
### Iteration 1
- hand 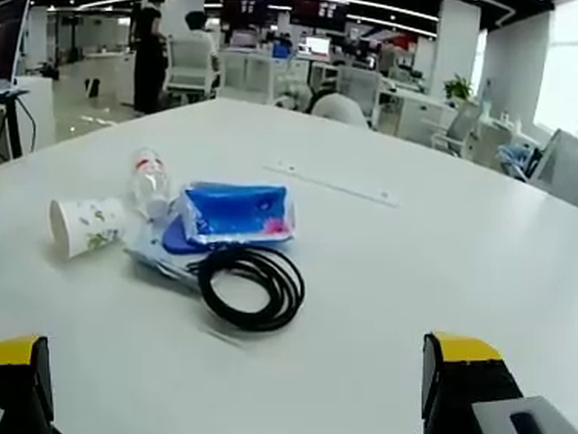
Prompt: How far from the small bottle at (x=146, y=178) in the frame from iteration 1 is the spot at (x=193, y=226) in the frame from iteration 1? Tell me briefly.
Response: 11.5 cm or so.

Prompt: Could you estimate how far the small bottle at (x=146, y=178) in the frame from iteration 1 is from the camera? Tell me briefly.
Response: Around 42.0 cm.


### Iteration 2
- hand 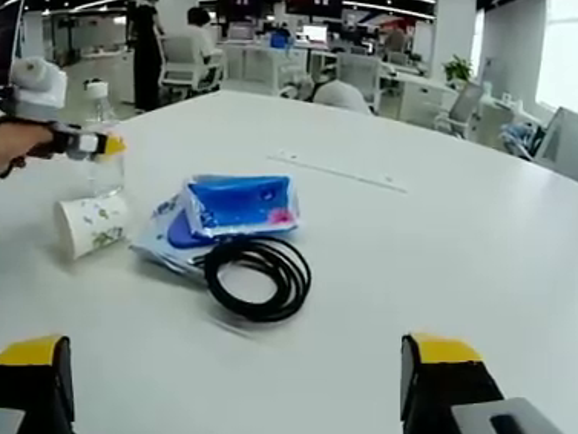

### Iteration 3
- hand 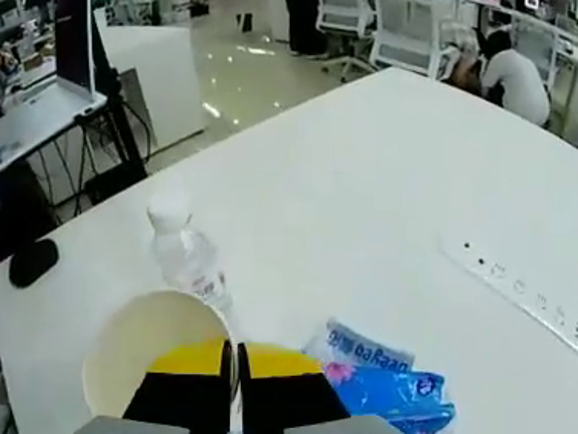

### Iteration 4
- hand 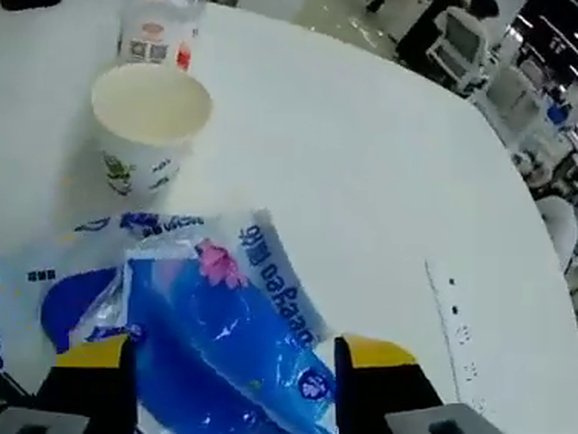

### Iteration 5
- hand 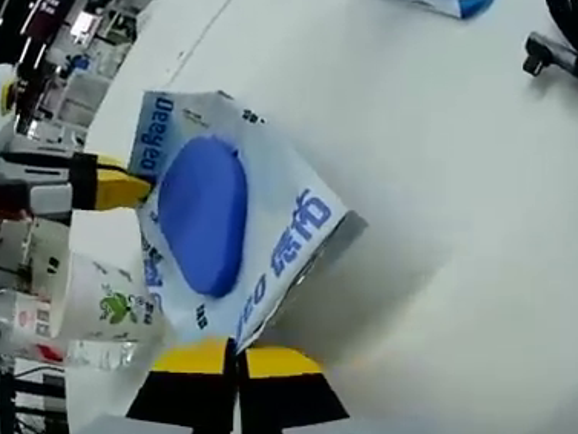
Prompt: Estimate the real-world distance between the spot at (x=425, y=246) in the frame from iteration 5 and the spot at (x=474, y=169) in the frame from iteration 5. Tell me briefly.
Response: Approximately 3.4 cm.

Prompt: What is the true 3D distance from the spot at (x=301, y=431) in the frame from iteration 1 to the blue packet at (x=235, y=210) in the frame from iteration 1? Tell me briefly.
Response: About 27.7 cm apart.

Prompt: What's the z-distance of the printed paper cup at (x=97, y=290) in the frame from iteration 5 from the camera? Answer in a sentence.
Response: It's roughly 18.8 cm from the lens.

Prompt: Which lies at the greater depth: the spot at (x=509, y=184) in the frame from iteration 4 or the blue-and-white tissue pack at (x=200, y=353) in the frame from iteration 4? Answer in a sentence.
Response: The spot at (x=509, y=184) in the frame from iteration 4 is deeper.

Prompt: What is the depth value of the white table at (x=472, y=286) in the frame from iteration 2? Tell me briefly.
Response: Roughly 37.0 cm.

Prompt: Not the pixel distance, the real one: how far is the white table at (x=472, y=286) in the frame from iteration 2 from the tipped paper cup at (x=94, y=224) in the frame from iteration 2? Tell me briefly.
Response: Somewhere around 46.9 cm.

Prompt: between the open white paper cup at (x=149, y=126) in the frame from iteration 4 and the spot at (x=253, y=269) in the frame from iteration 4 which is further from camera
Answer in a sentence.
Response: The spot at (x=253, y=269) in the frame from iteration 4 is further away.

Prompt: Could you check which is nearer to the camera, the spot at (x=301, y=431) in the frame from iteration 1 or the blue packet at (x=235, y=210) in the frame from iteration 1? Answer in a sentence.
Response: The spot at (x=301, y=431) in the frame from iteration 1 sits closer.

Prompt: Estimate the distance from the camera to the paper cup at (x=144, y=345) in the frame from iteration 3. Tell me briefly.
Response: Looks like 12.8 cm.

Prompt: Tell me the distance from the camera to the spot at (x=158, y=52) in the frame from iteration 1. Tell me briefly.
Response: Around 301.3 cm.

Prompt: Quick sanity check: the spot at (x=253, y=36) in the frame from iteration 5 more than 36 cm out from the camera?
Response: No.

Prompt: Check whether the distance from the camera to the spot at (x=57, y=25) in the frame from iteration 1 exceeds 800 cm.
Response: No.

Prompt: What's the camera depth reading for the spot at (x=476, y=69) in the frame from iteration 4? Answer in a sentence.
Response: Its depth is about 204.3 cm.

